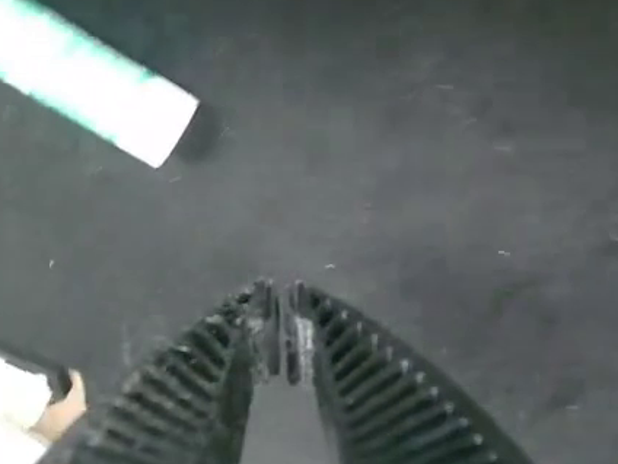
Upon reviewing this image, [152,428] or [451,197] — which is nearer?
[152,428]

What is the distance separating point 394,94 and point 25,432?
18.4 cm

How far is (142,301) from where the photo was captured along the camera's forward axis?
8.70 inches

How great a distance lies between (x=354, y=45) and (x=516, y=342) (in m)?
0.110

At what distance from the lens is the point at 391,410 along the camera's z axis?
0.100 meters

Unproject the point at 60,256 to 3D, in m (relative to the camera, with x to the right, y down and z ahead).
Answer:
(-0.080, 0.008, 0.214)

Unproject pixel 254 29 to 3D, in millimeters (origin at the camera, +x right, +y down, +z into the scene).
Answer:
(-14, -53, 172)

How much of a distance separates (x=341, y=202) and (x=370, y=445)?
0.108 m

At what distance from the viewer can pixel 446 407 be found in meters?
0.098

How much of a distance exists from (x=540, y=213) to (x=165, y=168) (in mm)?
110

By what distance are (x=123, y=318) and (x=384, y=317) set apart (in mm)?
88

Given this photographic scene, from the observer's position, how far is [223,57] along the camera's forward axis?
0.577ft

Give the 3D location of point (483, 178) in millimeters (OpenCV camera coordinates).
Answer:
(50, -15, 187)

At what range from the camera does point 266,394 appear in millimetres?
238

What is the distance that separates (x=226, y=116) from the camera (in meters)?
0.184

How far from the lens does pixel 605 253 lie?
195 millimetres

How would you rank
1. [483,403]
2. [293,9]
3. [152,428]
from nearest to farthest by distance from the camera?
[152,428] < [293,9] < [483,403]

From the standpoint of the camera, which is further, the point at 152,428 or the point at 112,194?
the point at 112,194

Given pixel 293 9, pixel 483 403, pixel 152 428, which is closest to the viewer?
pixel 152 428

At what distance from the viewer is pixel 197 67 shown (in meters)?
0.178

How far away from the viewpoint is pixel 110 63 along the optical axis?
17.2 centimetres

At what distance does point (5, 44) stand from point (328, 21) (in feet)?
0.267
